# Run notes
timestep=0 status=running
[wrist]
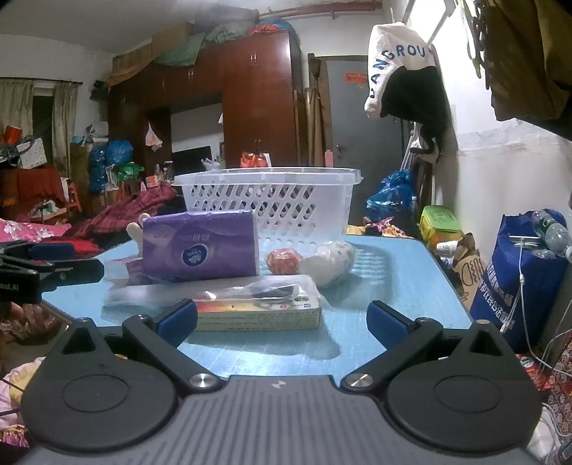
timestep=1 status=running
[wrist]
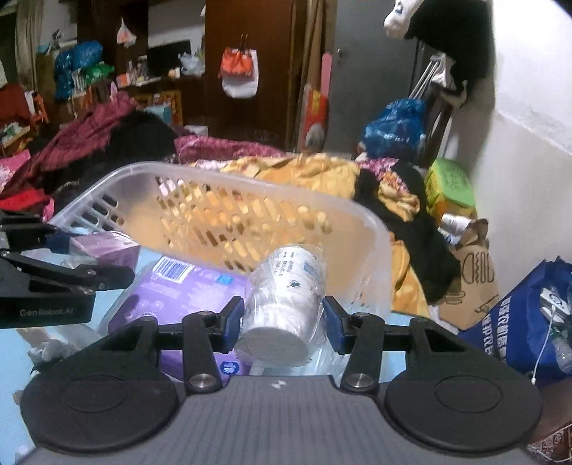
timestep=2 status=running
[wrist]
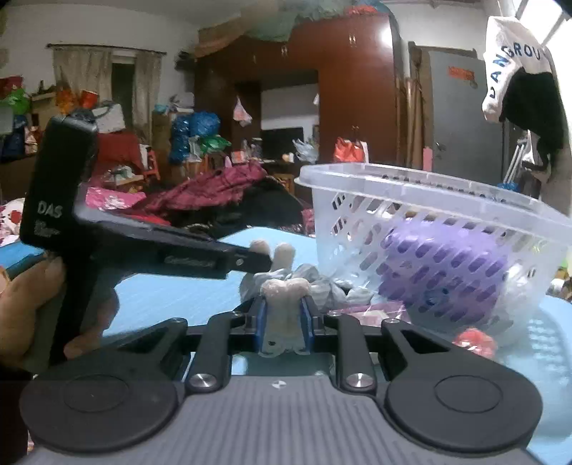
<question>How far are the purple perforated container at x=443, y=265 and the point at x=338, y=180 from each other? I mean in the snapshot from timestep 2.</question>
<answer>That's roughly 0.12 metres.</answer>
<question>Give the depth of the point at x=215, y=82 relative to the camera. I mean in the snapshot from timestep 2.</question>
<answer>That's 3.00 metres.</answer>
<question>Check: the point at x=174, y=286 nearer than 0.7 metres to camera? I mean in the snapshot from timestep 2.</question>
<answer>yes</answer>
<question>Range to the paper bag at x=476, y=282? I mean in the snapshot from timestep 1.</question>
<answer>It's 0.70 metres away.</answer>
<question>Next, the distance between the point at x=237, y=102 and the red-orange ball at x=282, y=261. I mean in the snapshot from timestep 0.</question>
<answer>About 2.65 metres.</answer>
